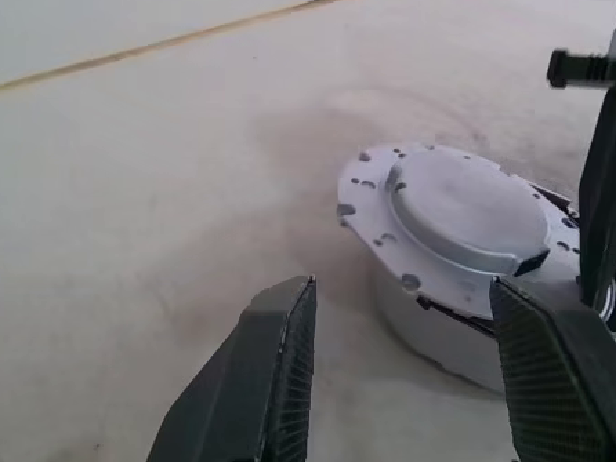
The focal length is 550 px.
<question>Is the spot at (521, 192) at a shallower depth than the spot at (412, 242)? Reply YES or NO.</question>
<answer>NO.</answer>
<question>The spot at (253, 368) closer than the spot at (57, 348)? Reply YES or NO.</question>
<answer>YES.</answer>
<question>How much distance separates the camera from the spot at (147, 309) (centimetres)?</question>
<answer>19.4 centimeters.</answer>
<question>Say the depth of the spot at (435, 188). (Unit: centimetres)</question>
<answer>19.4 centimeters.</answer>
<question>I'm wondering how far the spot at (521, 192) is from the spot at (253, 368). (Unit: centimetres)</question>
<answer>17.7 centimeters.</answer>
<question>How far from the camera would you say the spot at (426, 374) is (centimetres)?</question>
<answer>18.6 centimeters.</answer>
